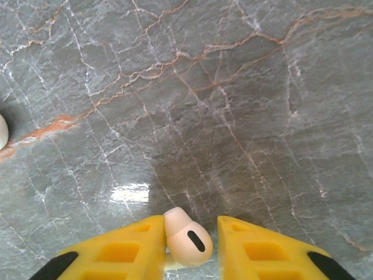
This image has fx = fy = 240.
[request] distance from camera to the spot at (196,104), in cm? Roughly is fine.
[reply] ~8 cm
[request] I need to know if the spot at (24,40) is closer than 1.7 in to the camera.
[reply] No
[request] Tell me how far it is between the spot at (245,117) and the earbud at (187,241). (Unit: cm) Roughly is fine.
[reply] ~5 cm
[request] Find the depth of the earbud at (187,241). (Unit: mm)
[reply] ~83 mm
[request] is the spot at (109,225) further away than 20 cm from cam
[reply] No
